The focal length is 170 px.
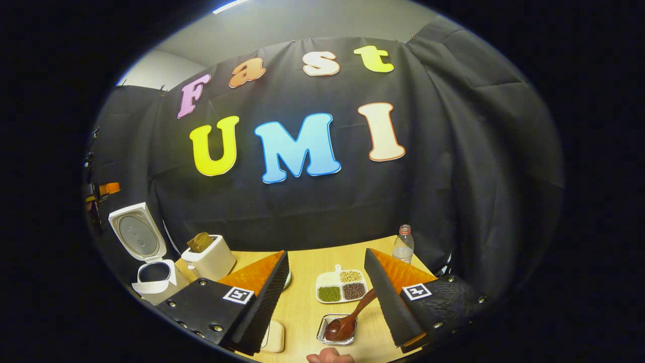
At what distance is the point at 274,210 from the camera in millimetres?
696

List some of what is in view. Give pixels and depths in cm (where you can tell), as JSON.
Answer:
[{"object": "dark wooden spoon", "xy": [348, 319]}, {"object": "small clear dish", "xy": [320, 336]}, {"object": "small beige block", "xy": [274, 335]}, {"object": "water bottle", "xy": [403, 244]}, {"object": "white toaster", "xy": [209, 259], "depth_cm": 41.5}, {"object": "wooden table", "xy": [302, 307]}]

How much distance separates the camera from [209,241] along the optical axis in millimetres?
474

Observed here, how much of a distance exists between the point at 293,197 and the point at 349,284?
0.453m

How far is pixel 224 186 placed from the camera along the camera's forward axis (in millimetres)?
678

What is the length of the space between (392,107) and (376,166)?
325mm

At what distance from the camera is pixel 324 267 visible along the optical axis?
20.59 inches

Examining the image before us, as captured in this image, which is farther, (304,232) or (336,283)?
(304,232)

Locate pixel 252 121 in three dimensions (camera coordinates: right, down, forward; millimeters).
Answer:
(-326, -328, 642)

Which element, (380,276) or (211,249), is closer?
(380,276)

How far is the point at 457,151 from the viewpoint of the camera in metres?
0.514

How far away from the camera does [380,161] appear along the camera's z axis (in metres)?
0.657

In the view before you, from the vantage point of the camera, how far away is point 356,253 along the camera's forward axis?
0.584 metres

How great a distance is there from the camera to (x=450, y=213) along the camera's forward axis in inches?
22.49

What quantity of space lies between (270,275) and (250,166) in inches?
26.23

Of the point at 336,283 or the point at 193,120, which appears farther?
the point at 193,120

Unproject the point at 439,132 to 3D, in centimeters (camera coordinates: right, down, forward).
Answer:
(52.9, -26.9, 56.4)

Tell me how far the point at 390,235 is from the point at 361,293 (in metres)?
0.415
